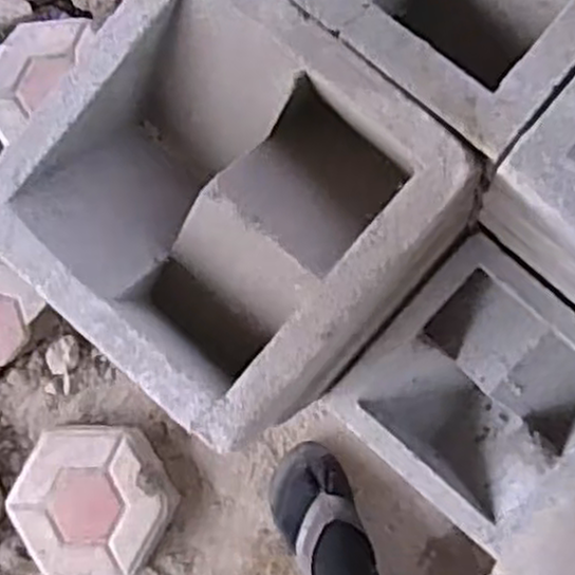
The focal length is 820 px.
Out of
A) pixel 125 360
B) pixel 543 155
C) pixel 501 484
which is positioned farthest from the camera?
pixel 501 484

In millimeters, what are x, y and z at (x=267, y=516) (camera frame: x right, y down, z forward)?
(-26, 311, 1109)

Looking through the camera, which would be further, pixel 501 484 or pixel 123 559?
pixel 123 559

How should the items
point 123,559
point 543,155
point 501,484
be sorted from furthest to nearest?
point 123,559, point 501,484, point 543,155

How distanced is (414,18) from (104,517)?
827 millimetres

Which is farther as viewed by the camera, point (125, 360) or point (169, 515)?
point (169, 515)

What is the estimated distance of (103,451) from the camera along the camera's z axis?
1077 mm

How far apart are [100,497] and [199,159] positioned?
70.5 cm

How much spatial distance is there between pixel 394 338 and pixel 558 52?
0.342 m

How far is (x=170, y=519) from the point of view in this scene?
1.124 m

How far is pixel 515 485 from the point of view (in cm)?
68.2

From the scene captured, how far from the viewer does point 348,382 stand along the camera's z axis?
0.696 m

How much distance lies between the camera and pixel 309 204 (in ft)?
1.435

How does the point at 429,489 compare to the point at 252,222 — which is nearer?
the point at 252,222

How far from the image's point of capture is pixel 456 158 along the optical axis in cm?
40.1

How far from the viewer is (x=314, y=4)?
41.5cm

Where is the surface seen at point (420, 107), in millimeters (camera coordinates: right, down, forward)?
(65, -88, 403)

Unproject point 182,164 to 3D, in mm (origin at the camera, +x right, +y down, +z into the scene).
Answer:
(-63, -74, 497)

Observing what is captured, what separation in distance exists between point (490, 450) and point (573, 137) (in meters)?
0.396

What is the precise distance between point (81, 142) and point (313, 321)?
16.6 centimetres

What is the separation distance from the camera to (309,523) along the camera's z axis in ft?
3.471

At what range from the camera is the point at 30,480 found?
3.583ft

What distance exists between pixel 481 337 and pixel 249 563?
0.570 meters
